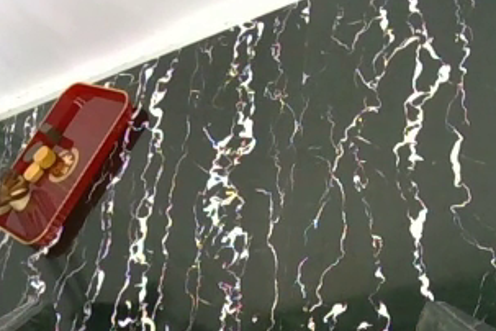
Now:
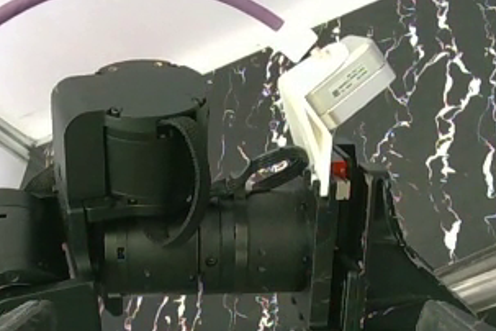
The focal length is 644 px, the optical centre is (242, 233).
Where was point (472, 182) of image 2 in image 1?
[439, 171]
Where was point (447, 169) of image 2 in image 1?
[415, 157]
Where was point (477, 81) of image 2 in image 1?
[446, 67]
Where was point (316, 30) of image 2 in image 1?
[285, 10]
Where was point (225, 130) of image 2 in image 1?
[190, 110]
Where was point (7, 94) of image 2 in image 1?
out of view
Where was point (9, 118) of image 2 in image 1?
out of view
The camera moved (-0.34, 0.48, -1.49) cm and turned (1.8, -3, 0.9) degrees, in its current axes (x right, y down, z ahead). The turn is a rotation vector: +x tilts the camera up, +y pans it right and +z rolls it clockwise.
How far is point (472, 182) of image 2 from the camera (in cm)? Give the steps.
Same point in image 1: (439, 171)
Lens distortion: small
Corrected for the turn = (439, 171) rotated by (-1.8, 3, -0.9) degrees = (475, 187)
Parallax in y = 187 - 182 = 5 px, too small to triangulate
Estimated depth: about 56.8 cm
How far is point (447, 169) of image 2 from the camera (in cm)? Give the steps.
Same point in image 1: (415, 157)
Lens distortion: small
Corrected for the turn = (415, 157) rotated by (-1.8, 3, -0.9) degrees = (450, 173)
Parallax in y = 173 - 169 = 4 px, too small to triangulate
Estimated depth: about 59.0 cm
